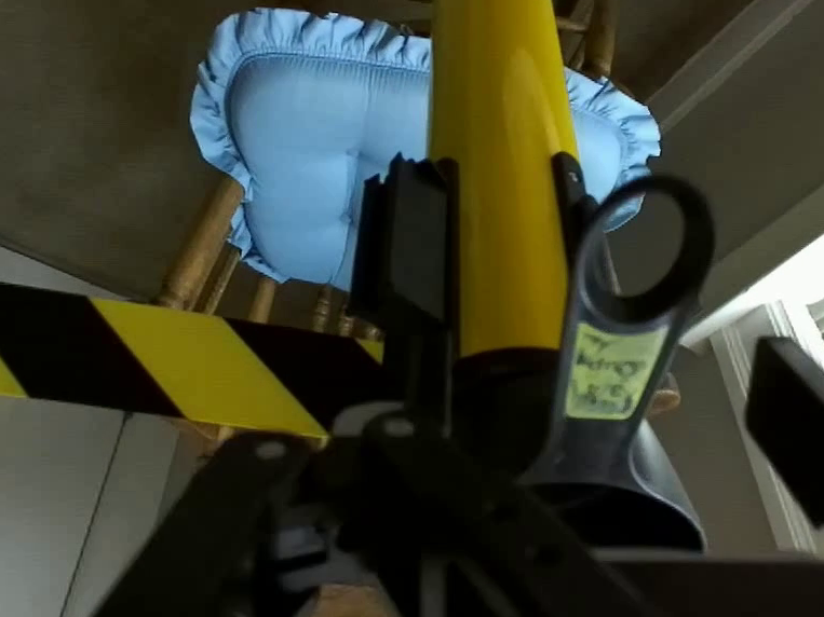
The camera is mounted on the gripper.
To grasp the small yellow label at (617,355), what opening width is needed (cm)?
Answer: 1.6 centimeters
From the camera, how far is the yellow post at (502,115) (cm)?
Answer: 29.7 centimeters
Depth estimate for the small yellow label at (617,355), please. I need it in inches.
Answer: 6.1 inches
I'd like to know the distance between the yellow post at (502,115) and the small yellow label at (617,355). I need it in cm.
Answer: 16.3 centimeters
